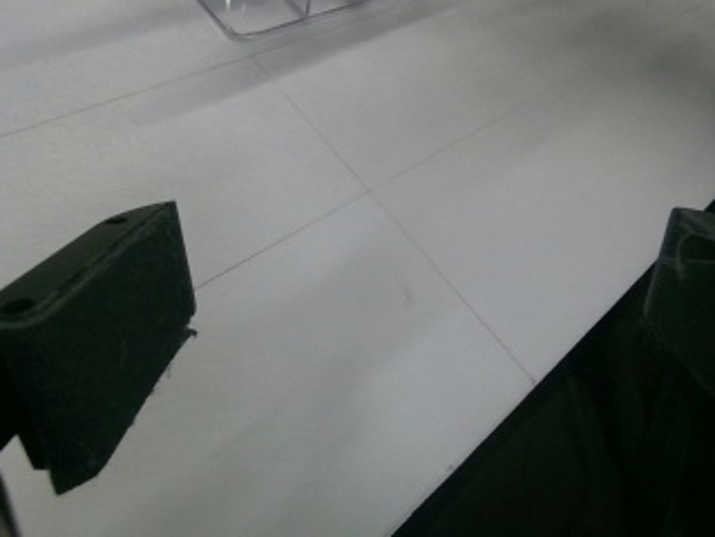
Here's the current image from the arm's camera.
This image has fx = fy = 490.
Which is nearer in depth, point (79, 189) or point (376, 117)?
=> point (79, 189)
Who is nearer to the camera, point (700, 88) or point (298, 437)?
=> point (298, 437)
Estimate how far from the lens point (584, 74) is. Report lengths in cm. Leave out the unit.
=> 29.4
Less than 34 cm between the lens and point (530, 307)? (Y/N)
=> Y.
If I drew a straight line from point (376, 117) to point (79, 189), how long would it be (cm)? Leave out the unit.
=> 13.2
